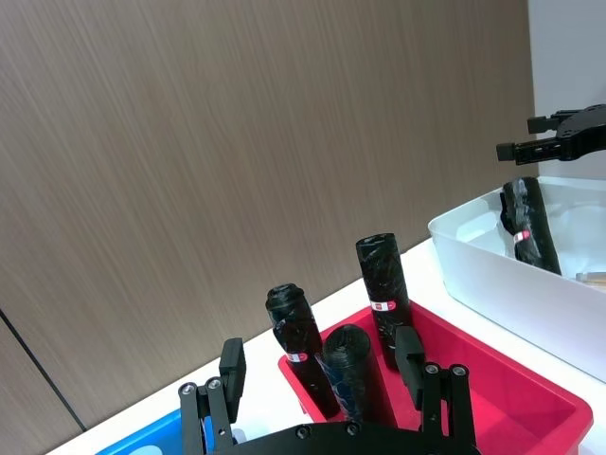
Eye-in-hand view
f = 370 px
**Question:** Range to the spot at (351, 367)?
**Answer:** approx. 10.3 in

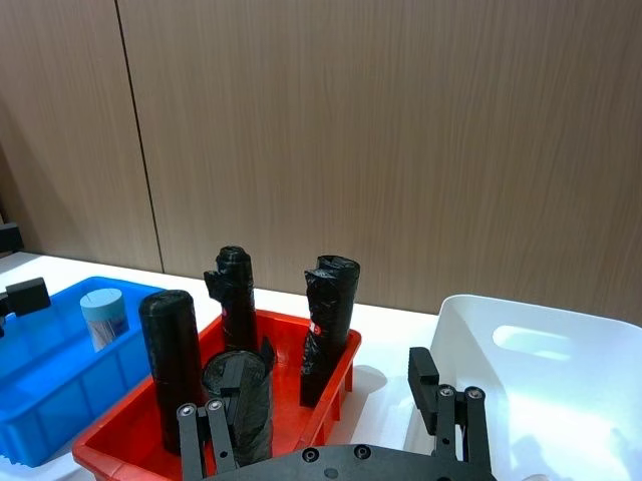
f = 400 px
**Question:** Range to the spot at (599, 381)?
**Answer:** approx. 15.9 in

